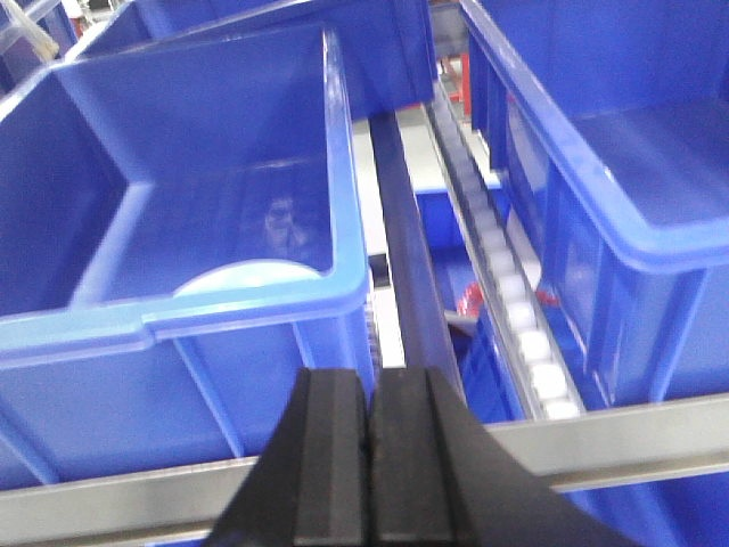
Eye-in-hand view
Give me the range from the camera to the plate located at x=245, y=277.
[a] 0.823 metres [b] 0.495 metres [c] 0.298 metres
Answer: [b]
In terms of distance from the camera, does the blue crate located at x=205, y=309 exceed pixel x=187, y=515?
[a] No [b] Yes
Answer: [a]
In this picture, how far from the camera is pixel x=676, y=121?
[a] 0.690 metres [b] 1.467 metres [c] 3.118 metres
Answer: [a]
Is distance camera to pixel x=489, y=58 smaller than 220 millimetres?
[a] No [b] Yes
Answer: [a]
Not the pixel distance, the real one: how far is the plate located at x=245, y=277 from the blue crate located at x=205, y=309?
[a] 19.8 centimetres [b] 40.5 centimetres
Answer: [a]
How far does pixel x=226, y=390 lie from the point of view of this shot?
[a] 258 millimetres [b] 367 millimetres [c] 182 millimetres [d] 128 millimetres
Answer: [b]
